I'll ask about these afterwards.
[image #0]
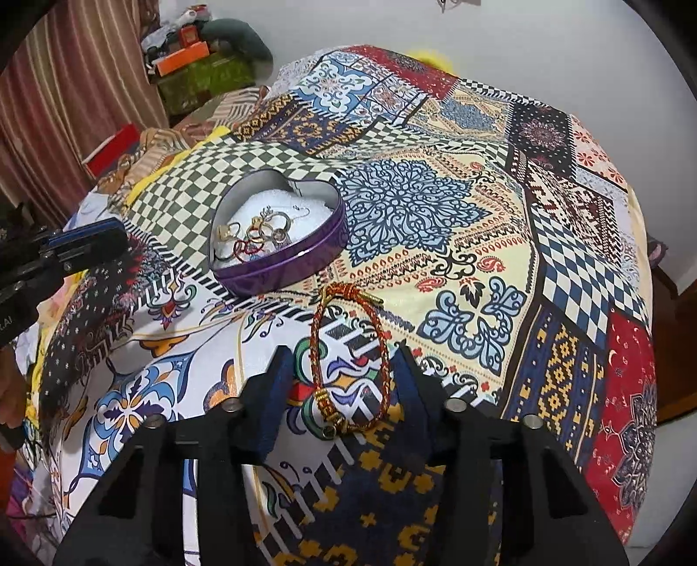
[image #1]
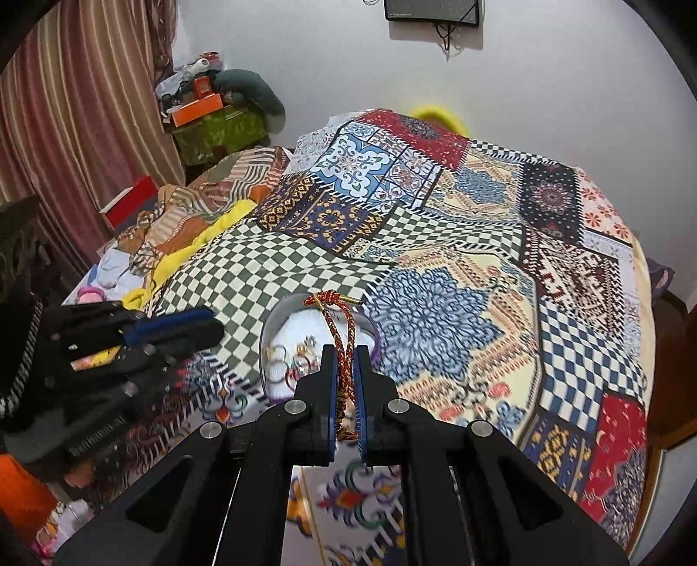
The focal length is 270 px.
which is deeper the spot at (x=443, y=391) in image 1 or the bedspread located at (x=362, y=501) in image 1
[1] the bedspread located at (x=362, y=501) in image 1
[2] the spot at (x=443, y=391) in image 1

2

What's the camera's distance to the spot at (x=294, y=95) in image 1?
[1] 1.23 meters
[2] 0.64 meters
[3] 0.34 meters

1

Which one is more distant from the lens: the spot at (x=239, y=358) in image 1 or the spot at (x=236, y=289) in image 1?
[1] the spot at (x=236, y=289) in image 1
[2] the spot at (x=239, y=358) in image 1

1

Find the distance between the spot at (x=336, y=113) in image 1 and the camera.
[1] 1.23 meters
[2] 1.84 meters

1

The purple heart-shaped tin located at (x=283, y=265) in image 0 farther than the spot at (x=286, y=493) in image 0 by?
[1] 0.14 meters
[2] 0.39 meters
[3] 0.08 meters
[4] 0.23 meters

3

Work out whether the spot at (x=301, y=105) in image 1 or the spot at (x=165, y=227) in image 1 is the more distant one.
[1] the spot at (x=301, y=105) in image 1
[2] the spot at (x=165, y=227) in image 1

1

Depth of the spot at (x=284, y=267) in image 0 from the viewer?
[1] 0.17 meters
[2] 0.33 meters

1

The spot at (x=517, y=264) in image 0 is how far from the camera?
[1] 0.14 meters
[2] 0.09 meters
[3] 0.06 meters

1

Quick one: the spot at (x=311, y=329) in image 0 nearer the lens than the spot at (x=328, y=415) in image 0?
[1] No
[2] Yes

1

